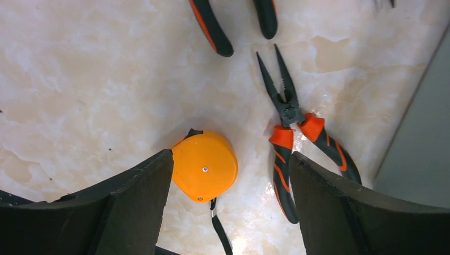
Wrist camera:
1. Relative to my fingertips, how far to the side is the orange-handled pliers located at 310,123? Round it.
right by 7 centimeters
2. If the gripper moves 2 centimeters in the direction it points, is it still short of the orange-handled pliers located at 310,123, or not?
yes
